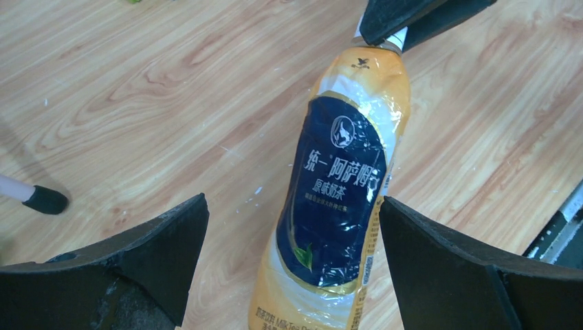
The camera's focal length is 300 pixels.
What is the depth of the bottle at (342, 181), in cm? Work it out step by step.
Real size ≈ 5.0 cm
Endpoints: (292, 170), (387, 192)
Size in pixels = √((387 - 292)² + (192 - 170)²) = 98 px
Distance from the camera = focal length × real size / size in pixels = 300 × 5.0 / 98 = 15.3 cm
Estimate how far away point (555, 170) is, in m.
0.306
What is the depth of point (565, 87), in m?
0.334
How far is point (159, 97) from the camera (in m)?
0.290
